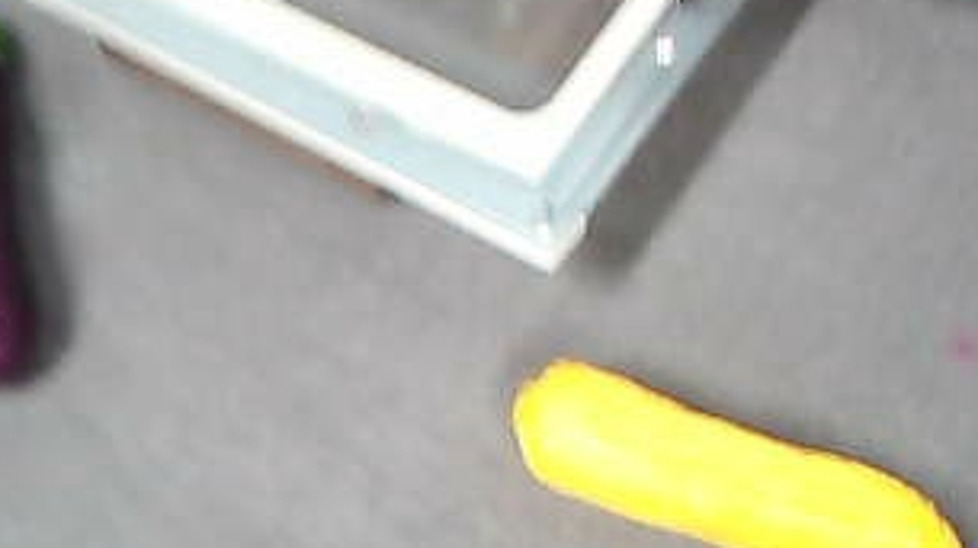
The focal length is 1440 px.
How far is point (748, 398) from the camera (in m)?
0.464
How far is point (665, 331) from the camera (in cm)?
47.9
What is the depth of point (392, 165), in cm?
48.5
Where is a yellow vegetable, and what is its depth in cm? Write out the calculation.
Location: (809, 511)
Opposite edges: (717, 543), (756, 434)
Size in pixels = sqrt((756 - 717)^2 + (543 - 434)^2) = 116 px
Physical size ≈ 3.4 cm
Depth = focal length * physical size / size in pixels = 1440 * 3.4 / 116 = 42.2 cm
